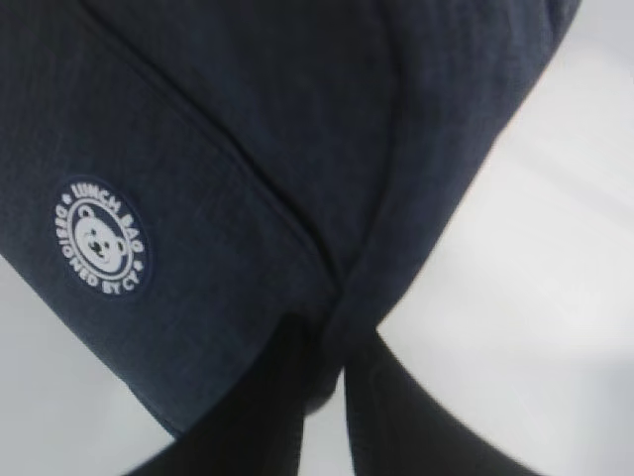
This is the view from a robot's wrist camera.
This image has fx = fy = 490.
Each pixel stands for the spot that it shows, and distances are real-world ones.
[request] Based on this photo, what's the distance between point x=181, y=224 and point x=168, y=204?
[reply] It comes to 6 mm.
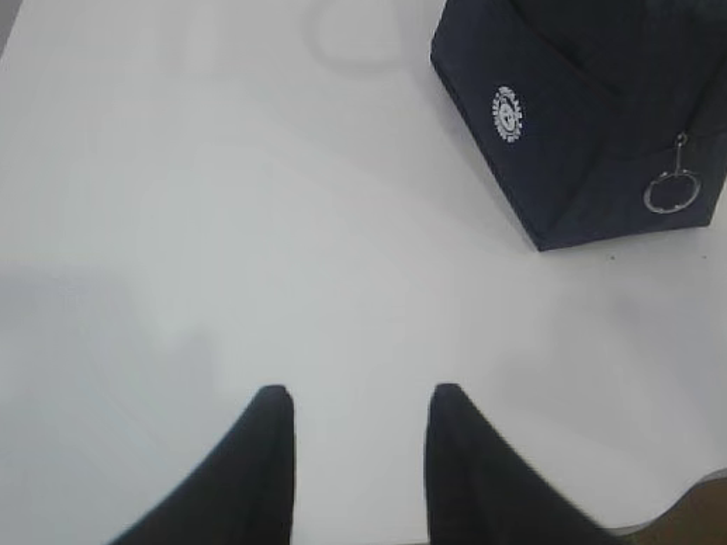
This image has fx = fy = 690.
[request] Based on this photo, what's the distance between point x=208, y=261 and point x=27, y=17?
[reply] It comes to 237 mm.
